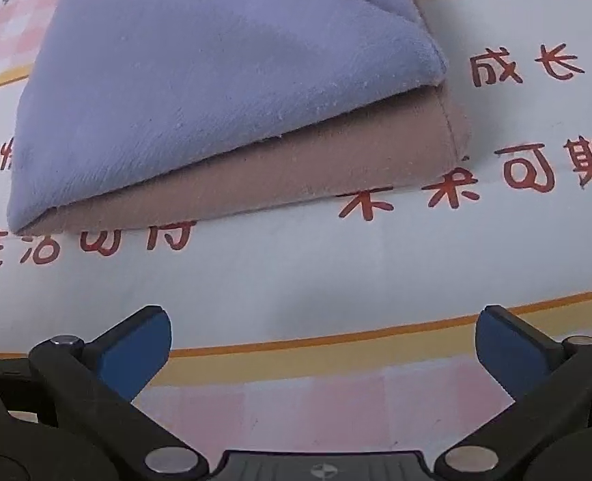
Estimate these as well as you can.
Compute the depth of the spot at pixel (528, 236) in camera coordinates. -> 0.186 m
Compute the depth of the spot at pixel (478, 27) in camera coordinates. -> 0.240 m
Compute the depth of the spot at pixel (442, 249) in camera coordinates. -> 0.191 m
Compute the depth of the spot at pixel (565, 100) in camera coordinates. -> 0.211 m
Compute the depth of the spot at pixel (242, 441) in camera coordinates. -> 0.173 m
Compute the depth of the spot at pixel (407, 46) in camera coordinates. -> 0.160 m
